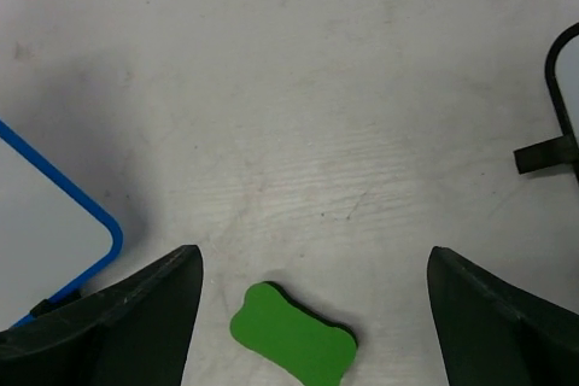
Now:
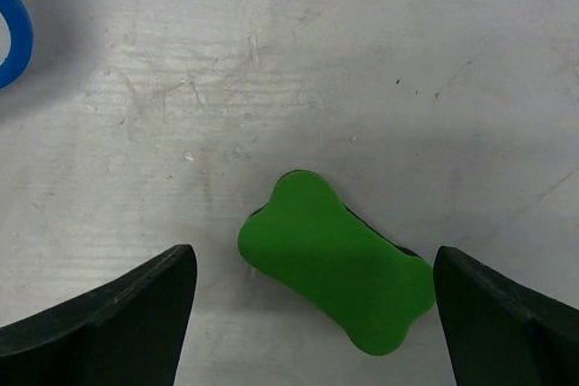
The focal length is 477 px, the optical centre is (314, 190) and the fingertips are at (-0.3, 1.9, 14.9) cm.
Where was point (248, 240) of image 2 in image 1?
[235, 327]
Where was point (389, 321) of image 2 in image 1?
[330, 371]
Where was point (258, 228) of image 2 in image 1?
[240, 319]
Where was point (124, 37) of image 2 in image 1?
[171, 220]
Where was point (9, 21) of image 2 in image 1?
[109, 228]
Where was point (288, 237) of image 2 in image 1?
[261, 322]
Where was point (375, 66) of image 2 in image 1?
[307, 208]
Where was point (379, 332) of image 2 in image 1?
[326, 378]
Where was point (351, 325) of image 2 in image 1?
[308, 375]
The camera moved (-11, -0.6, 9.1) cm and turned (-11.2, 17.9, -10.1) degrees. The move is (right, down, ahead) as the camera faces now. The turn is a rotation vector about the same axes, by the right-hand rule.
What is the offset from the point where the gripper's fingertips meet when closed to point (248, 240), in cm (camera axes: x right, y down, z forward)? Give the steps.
Same point in image 1: (235, 327)
Lens distortion: small
With the camera's turn undone = (235, 327) rotated by (11.2, -17.9, 10.1) degrees = (57, 209)
Parallax in x = 57 - 248 = -191 px
Pixels from centre = 57 - 314 = -257 px
Depth = (focal length · move right - pixels from centre · move ahead) / parallax = (477 · (-11) - (-257) · 9.1) / (-191) = (-5247 - (-2338.7)) / (-191) = -2908.3 / (-191) = 15.2 cm
Right of the camera = (x - centre x) · depth / focal length = (248 - 314) · 15.2 / 477 = -2.1 cm
Down from the camera = (y - centre y) · depth / focal length = (240 - 190) · 15.2 / 477 = 1.6 cm
Offset = (right, down, depth) - fingertips = (-2.1, 1.6, 15.2) - (-0.3, 1.9, 14.9) = (-1.8, -0.3, 0.3) cm
Is that point where the fingertips would close? yes
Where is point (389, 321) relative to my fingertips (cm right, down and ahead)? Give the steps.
Same point in image 1: (330, 371)
Lens distortion: small
With the camera's turn undone = (330, 371) rotated by (11.2, -17.9, 10.1) degrees = (157, 263)
Parallax in x = 157 - 389 = -232 px
Pixels from centre = 157 - 314 = -157 px
Depth = (focal length · move right - pixels from centre · move ahead) / parallax = (477 · (-11) - (-157) · 9.1) / (-232) = (-5247 - (-1428.7)) / (-232) = -3818.3 / (-232) = 16.5 cm
Right of the camera = (x - centre x) · depth / focal length = (389 - 314) · 16.5 / 477 = 2.6 cm
Down from the camera = (y - centre y) · depth / focal length = (321 - 190) · 16.5 / 477 = 4.5 cm
Offset = (right, down, depth) - fingertips = (2.6, 4.5, 16.5) - (-0.3, 1.9, 14.9) = (2.9, 2.6, 1.6) cm
Is that point where the fingertips would close? no
